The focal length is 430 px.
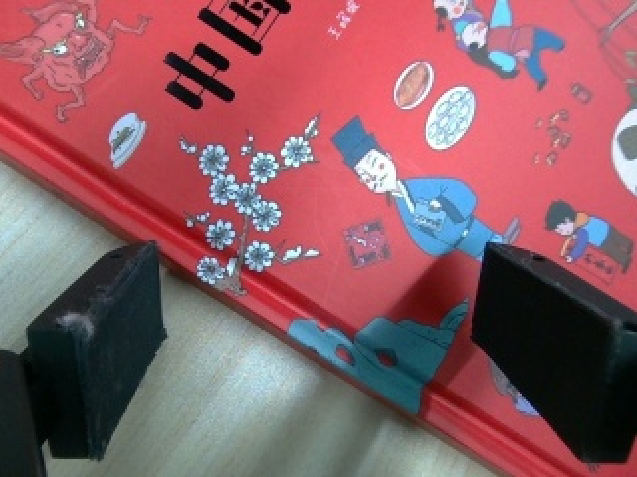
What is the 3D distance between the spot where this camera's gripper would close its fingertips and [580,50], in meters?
0.09

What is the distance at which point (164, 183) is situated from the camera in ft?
0.29

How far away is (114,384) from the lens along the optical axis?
0.06m

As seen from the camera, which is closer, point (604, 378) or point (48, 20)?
point (604, 378)

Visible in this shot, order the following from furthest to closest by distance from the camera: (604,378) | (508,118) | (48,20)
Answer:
1. (508,118)
2. (48,20)
3. (604,378)

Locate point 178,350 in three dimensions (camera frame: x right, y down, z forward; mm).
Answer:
(-33, 27, 99)

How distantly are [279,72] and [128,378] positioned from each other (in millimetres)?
71

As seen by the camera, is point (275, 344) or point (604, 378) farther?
point (275, 344)

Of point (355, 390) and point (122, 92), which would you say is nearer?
point (122, 92)

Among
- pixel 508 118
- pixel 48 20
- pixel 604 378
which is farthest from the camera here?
pixel 508 118

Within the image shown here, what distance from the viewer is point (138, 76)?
90 mm

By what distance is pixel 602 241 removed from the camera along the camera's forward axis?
0.11m

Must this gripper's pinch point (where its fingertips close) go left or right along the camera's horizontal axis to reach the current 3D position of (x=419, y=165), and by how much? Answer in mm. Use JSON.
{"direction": "right", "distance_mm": 24}

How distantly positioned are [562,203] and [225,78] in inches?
3.39

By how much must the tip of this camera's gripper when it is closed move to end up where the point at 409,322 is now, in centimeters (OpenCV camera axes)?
(2.0, 1.1, -1.6)

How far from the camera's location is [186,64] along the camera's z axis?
93 millimetres

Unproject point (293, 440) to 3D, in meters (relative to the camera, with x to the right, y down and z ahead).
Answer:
(-0.006, 0.048, 0.102)

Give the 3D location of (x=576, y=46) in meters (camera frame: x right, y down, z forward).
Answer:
(0.065, -0.049, 0.115)

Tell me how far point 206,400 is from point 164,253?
0.119ft

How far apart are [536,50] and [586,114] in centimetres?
2.0

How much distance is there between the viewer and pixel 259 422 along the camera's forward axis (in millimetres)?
101

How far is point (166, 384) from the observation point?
0.315 feet

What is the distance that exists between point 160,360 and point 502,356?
73mm

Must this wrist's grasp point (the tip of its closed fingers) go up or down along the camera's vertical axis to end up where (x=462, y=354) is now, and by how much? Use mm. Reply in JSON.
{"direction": "down", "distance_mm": 19}

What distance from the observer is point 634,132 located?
0.385 feet

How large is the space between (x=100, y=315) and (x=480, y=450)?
8.4 cm

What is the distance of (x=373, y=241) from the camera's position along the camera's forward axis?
98mm
